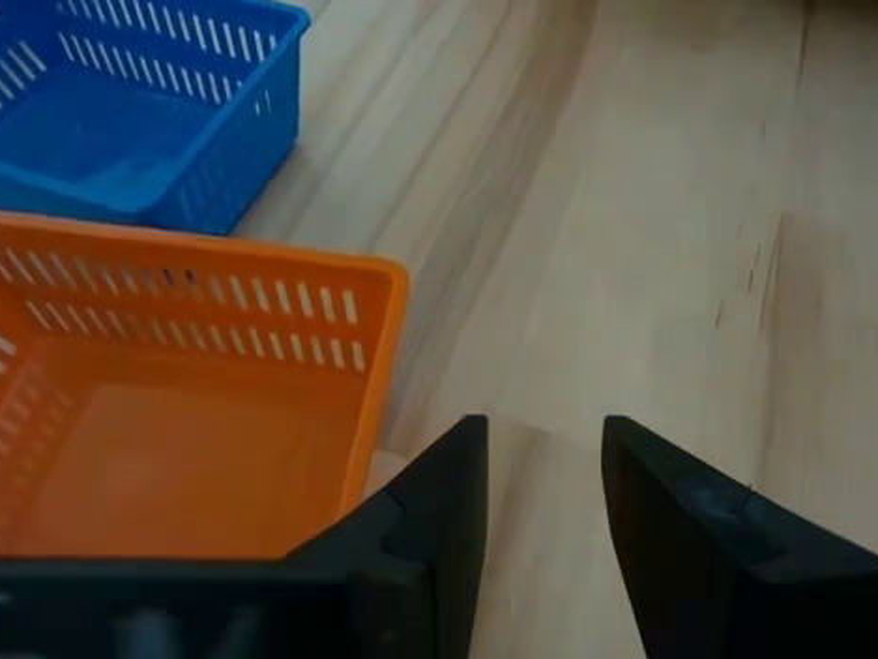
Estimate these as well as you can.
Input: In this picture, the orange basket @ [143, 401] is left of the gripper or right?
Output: left
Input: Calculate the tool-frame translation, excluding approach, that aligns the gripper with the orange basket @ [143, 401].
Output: left: 134 mm, down: 35 mm
